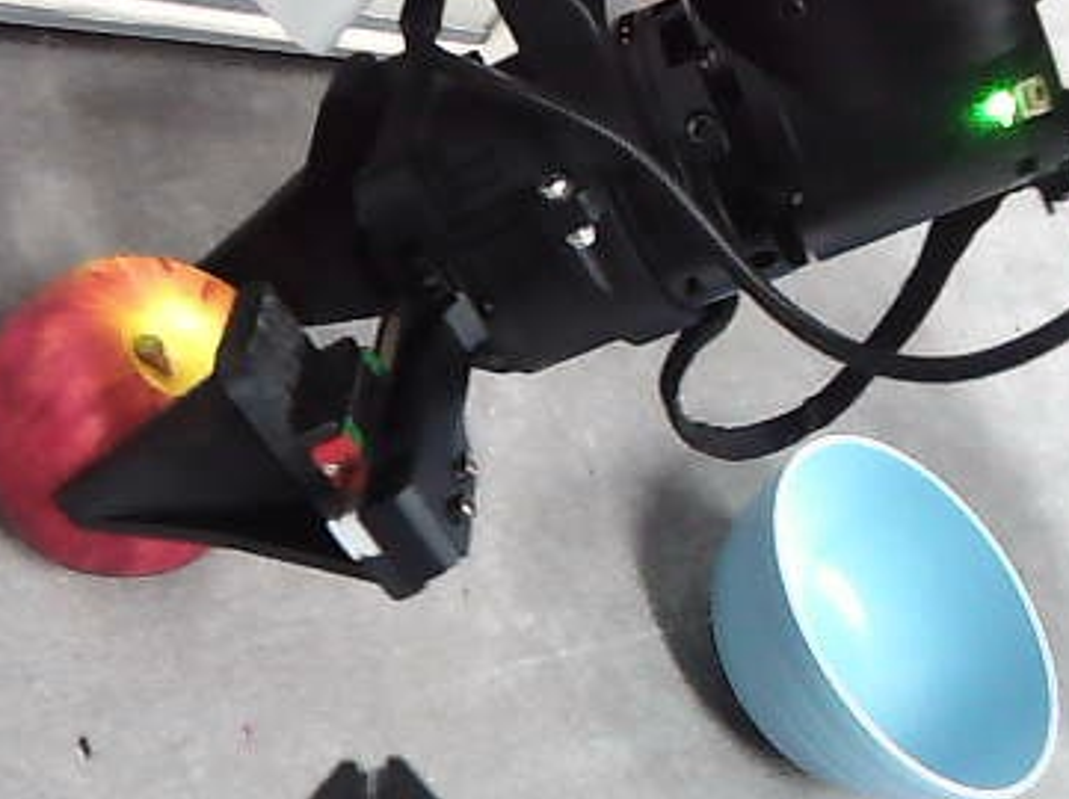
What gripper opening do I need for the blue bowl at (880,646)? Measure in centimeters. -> about 11.4 centimeters
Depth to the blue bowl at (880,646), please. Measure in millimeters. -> about 479 millimeters
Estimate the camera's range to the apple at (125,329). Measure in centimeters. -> about 30.1 centimeters
